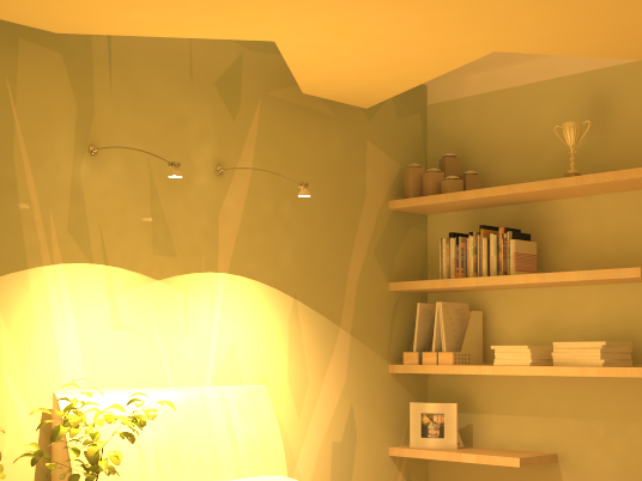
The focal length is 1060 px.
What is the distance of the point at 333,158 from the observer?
4.97m

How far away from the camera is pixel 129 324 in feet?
13.4

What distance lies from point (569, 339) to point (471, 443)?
75 cm

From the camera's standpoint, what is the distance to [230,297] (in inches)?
175

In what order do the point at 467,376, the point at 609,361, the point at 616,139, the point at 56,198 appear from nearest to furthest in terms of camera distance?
1. the point at 56,198
2. the point at 609,361
3. the point at 616,139
4. the point at 467,376

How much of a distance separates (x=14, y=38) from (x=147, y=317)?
1.14 m

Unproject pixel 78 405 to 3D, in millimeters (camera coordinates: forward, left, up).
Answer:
(3792, 874, -593)

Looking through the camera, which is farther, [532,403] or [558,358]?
[532,403]

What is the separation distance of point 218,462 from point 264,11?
173cm

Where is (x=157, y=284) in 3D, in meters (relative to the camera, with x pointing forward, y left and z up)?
(4.19, 0.65, -0.17)

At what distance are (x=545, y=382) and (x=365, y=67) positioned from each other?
1.70 m

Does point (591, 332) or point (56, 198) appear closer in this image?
point (56, 198)

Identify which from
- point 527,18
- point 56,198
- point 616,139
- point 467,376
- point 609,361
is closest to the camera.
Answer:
point 527,18

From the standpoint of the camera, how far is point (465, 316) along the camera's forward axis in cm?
510

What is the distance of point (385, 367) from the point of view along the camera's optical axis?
201 inches

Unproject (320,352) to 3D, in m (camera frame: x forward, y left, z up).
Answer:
(4.81, 0.00, -0.51)

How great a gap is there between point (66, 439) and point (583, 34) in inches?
91.0

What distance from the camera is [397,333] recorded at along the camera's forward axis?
5197 mm

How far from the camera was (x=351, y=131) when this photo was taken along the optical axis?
507cm

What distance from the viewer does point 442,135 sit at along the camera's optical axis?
540 centimetres

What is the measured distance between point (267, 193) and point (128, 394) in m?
1.15

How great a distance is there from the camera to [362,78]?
4393 mm

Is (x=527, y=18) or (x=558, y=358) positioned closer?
(x=527, y=18)
